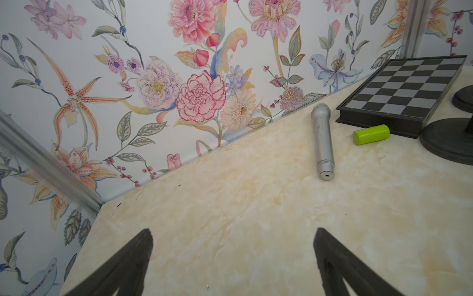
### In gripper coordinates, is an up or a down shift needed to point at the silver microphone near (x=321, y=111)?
Down

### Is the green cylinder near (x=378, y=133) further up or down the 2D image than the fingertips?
Up

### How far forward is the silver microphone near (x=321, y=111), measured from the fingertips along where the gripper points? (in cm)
36.4 cm

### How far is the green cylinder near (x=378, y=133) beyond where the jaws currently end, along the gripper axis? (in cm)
25.3 cm

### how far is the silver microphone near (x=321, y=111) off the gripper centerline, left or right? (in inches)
9.0 in to the right

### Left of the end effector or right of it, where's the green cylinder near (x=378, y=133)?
Right

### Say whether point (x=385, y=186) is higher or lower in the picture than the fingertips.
Higher

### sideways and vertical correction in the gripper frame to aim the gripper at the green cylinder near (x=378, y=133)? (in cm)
29.9 cm to the right / 4.7 cm down

